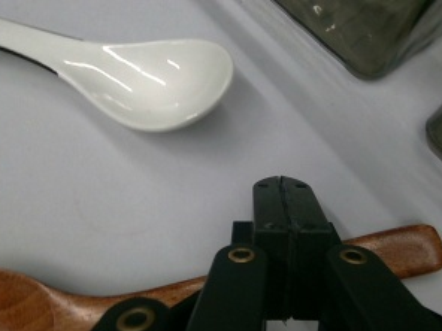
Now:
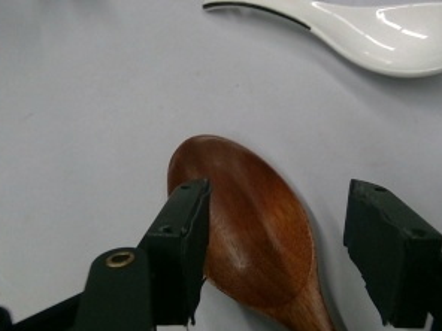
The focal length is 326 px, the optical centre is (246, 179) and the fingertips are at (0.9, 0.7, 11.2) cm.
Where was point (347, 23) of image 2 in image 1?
[93, 65]
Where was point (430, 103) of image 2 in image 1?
[197, 149]
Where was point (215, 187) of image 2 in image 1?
out of view
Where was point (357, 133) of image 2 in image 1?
[117, 196]
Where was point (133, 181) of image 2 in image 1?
out of view
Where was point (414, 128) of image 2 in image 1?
[179, 183]
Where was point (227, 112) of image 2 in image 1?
out of view
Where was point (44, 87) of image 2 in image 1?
out of view
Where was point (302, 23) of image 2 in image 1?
[47, 67]
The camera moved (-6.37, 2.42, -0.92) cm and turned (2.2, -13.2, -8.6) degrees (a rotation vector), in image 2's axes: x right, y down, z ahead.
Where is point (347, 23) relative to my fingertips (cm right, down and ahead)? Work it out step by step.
Match in image 1: (93, 65)
Lens distortion: small
Without the rotation = (93, 65) rotated by (-2.2, 13.2, 8.6) degrees = (194, 72)
Shift in x = 194 - 347 = -153 px
Pixels from centre = 194 - 246 = -52 px
Depth = (focal length * move right - pixels from centre * move ahead) / shift = (326 * (-6.37) - (-52) * (-0.92)) / (-153) = (-2076.62 - 47.84) / (-153) = -2124.46 / (-153) = 13.9 cm
Right of the camera = (x - centre x) * depth / focal length = (347 - 246) * 13.9 / 326 = 4.3 cm
Down from the camera = (y - centre y) * depth / focal length = (23 - 179) * 13.9 / 326 = -6.7 cm
From the fingertips = (right, down, depth) - fingertips = (4.3, -6.7, 13.9) - (0.9, 0.7, 11.2) = (3.4, -7.4, 2.7) cm
Between the fingers? no
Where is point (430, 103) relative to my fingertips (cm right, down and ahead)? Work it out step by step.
Match in image 1: (197, 149)
Lens distortion: small
Without the rotation = (197, 149) rotated by (-2.2, 13.2, 8.6) degrees = (276, 160)
Shift in x = 276 - 430 = -154 px
Pixels from centre = 276 - 246 = 30 px
Depth = (focal length * move right - pixels from centre * move ahead) / shift = (326 * (-6.37) - 30 * (-0.92)) / (-154) = (-2076.62 - (-27.6)) / (-154) = -2049.02 / (-154) = 13.3 cm
Right of the camera = (x - centre x) * depth / focal length = (430 - 246) * 13.3 / 326 = 7.5 cm
Down from the camera = (y - centre y) * depth / focal length = (103 - 179) * 13.3 / 326 = -3.1 cm
From the fingertips = (right, down, depth) - fingertips = (7.5, -3.1, 13.3) - (0.9, 0.7, 11.2) = (6.6, -3.8, 2.1) cm
Between the fingers? no
